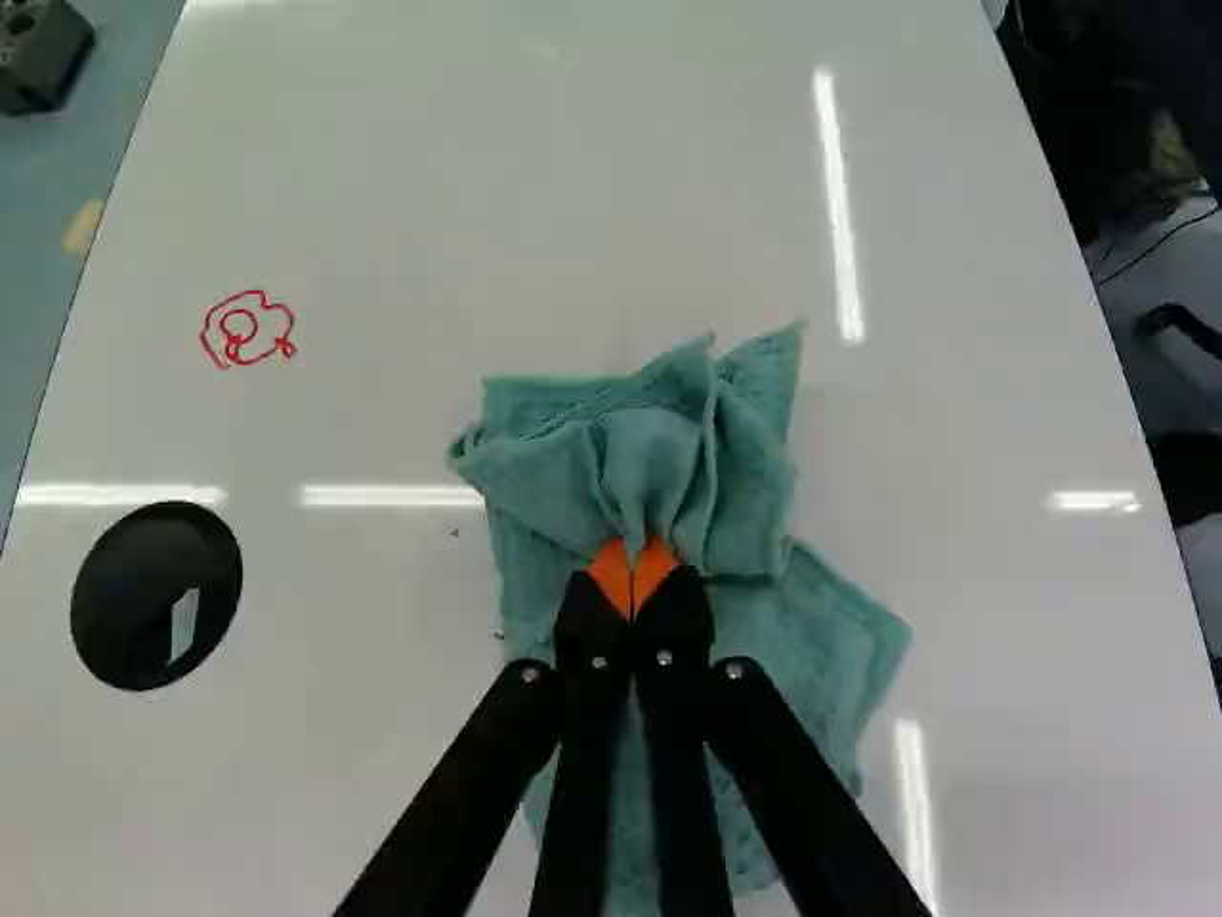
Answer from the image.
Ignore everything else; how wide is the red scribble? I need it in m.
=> A gripper closing on the red scribble needs an opening of about 0.056 m.
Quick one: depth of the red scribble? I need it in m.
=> From the lens, the red scribble is about 0.251 m away.
